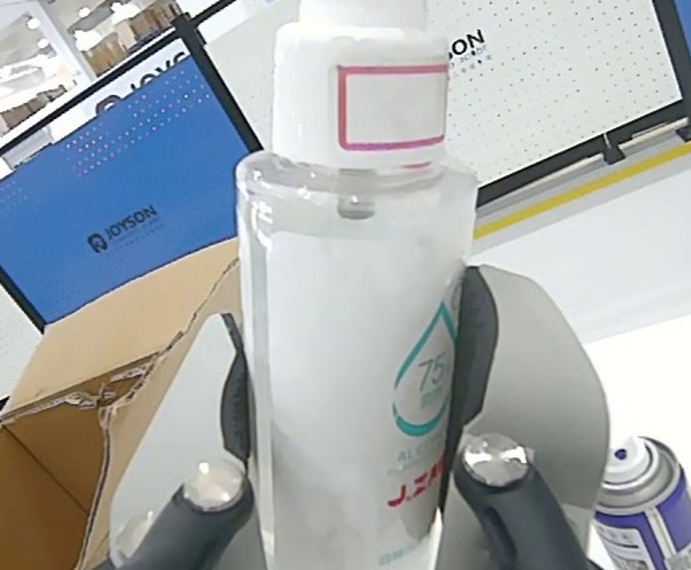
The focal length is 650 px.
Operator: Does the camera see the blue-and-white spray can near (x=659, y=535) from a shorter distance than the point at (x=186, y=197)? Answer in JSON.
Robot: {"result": true}
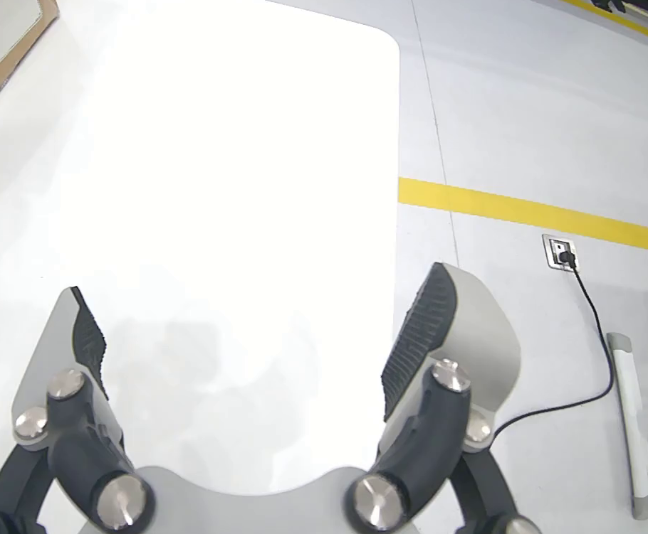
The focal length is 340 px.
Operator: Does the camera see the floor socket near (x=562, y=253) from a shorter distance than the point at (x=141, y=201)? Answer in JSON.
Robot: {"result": false}
